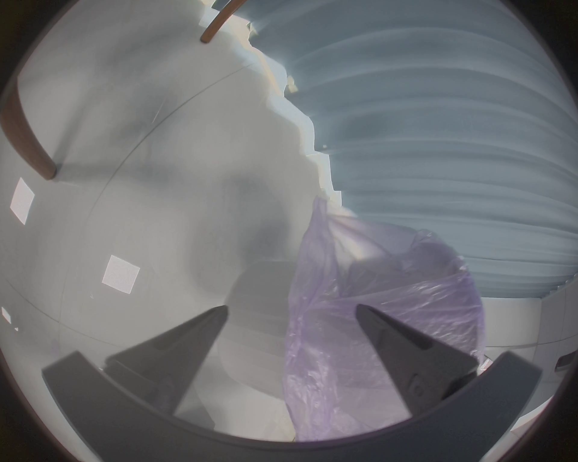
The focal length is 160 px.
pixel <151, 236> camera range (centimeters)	22
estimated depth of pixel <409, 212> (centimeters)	62
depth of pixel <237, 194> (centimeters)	36
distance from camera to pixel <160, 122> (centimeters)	20
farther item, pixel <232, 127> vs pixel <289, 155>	pixel <289, 155>
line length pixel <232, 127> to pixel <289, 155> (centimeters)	23
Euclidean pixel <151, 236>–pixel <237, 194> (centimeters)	21
